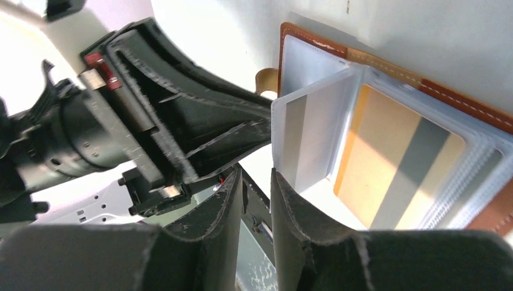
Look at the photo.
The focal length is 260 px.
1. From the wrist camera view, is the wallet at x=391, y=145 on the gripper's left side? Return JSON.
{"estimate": false}
